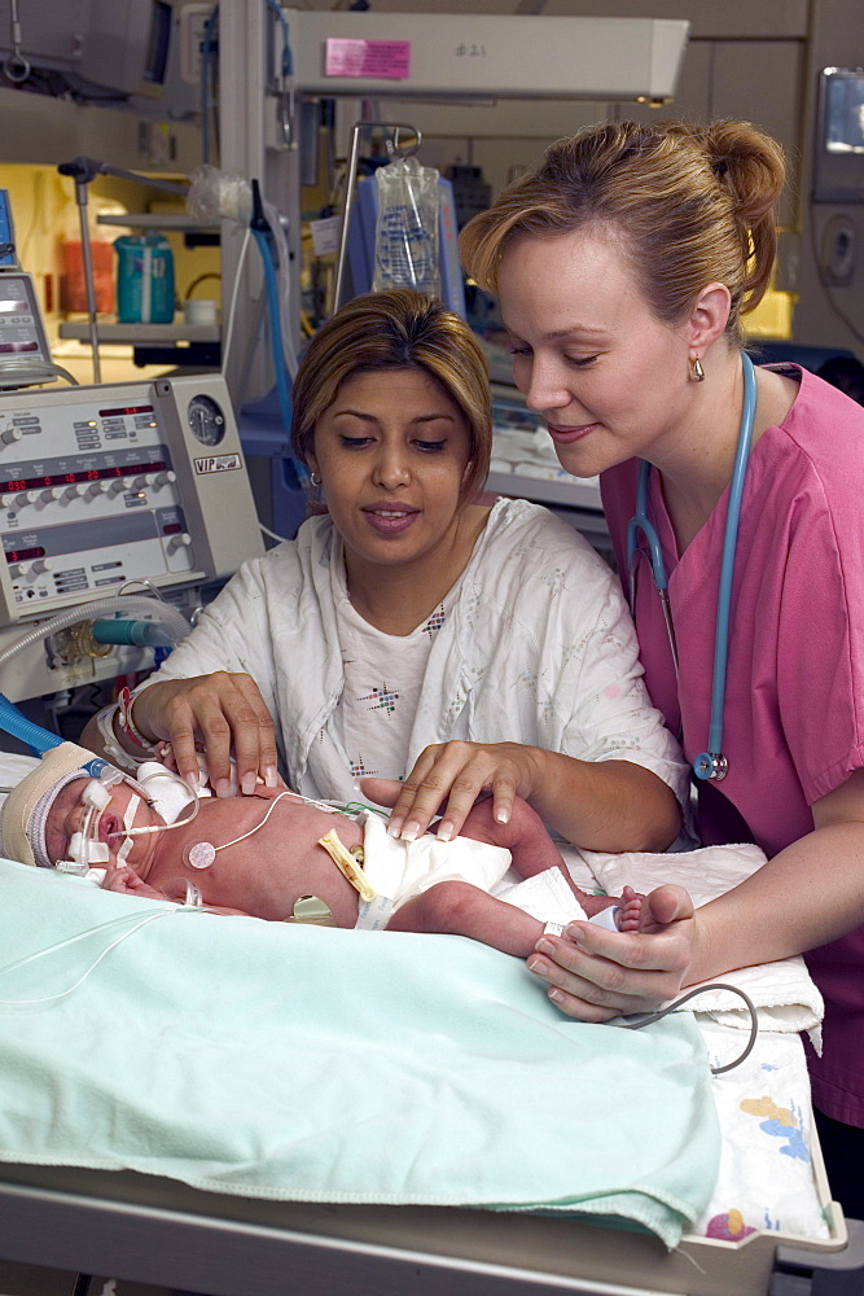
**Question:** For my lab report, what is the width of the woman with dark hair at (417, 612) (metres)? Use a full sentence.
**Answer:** The real width of the woman with dark hair at (417, 612) is roughly 0.44 meters.

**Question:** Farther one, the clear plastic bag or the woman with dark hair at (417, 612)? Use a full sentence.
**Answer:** For the clear plastic bag versus the woman with dark hair at (417, 612), the deeper object is the clear plastic bag.

